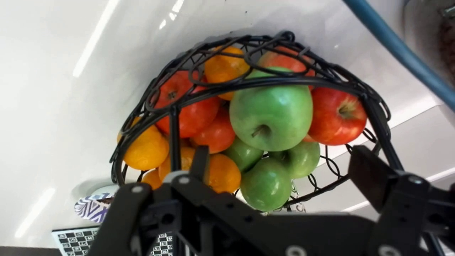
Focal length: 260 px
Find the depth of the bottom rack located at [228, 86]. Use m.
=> about 0.188m
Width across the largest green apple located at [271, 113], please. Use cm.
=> about 6.6cm
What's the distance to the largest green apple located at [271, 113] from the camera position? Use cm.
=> about 19.9cm
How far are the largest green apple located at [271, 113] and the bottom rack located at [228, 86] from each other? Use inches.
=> about 1.6in
